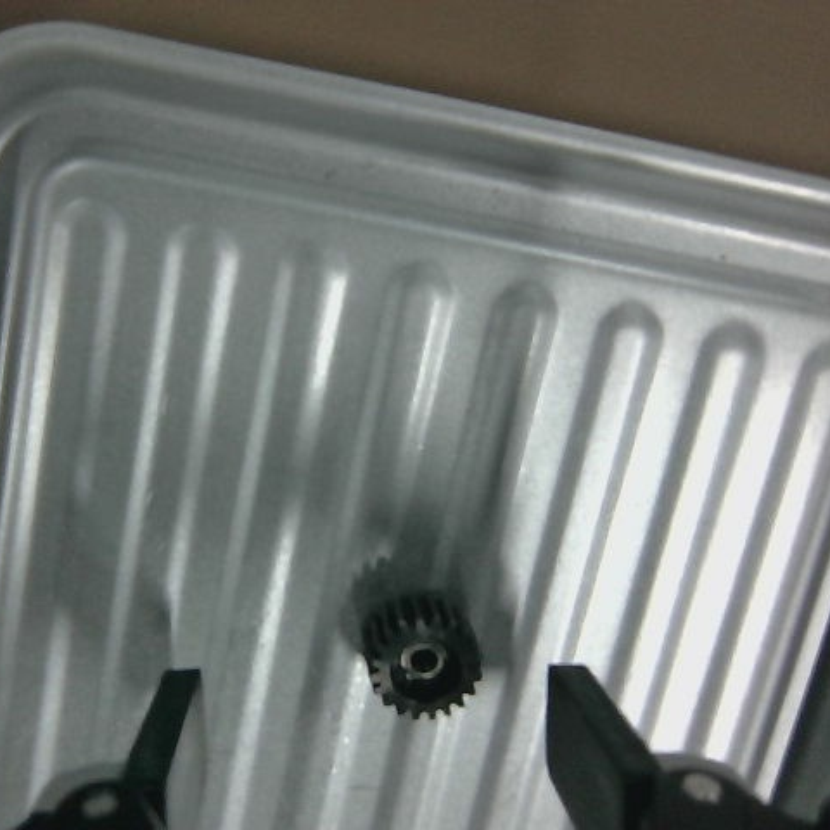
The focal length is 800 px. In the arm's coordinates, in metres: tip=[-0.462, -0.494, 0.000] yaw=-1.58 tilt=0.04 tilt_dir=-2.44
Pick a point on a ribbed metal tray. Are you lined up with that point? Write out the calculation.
Ribbed metal tray: pixel (246, 329)
Going straight down, the gripper lands at: (372, 703)
Gap right in the image ~ -0.024 m
Gap up in the image ~ 0.076 m
Image right, in the arm's axes = (cos(yaw), sin(yaw)) = (cos(-1.58), sin(-1.58)) = (-0.009, -1.000)
Image up, in the arm's axes = (-sin(yaw), cos(yaw)) = (1.000, -0.009)
Move = gap right * image right + gap up * image up = -0.024 * (-0.009, -1.000) + 0.076 * (1.000, -0.009) = (0.076, 0.023) m
New position = tip + move = (-0.462, -0.494) + (0.076, 0.023) = (-0.386, -0.471) m
Distance to move = sqrt(0.076**2 + 0.023**2) = 0.079 m
Lined up (within 0.02 m)? 0.079 >= 0.02, so no
